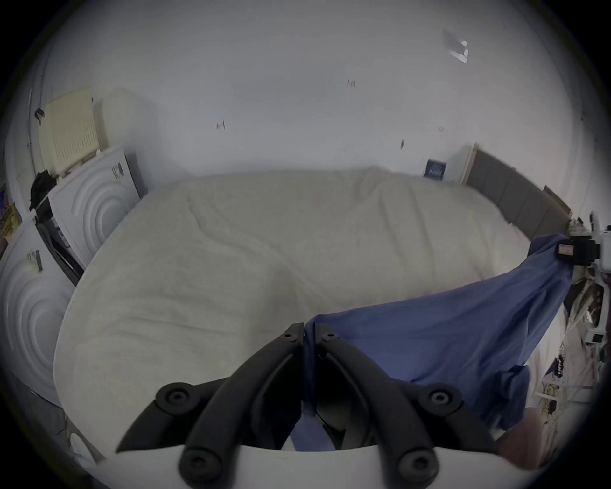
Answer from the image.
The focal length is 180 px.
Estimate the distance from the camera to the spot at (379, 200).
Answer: 626 mm
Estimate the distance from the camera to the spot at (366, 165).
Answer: 926 mm
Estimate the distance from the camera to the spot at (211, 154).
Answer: 814 mm
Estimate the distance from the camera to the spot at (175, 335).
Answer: 255 mm
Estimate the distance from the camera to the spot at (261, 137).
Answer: 790 mm
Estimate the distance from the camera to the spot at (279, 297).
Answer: 334 mm
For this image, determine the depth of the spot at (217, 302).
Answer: 318 mm
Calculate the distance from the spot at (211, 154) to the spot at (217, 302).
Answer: 847 mm
